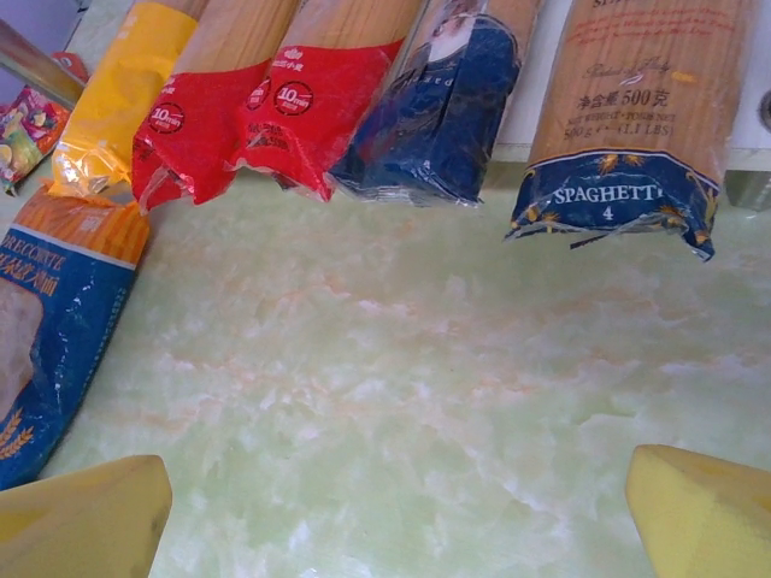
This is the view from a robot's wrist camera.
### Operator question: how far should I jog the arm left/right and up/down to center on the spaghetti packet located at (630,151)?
3.5 inches to the right, 1.8 inches up

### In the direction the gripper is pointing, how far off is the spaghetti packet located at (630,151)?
4.4 inches

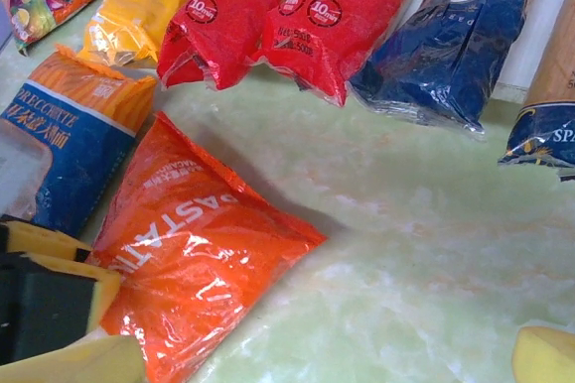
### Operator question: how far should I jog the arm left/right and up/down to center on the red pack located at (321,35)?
0.1 inches to the left, 2.5 inches up

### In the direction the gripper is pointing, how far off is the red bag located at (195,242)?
5.6 inches

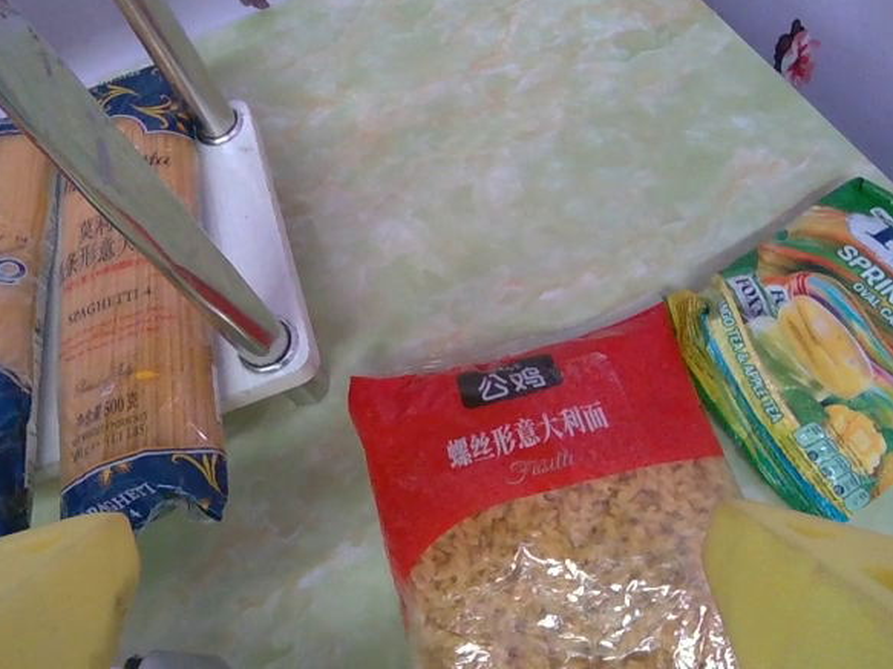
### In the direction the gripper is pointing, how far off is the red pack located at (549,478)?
5.4 inches

